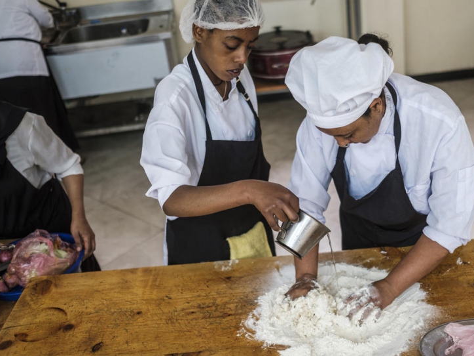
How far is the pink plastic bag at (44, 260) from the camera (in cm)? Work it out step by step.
Endpoints: (1, 278), (81, 250)
True size ~ 26.5 cm
Apparent size = sqrt((81 - 1)**2 + (278 - 250)**2) = 85 px
Focal length ~ 550 px
Distance = focal length * true size / apparent size = 550 * 26.5 / 85 = 171.5 cm
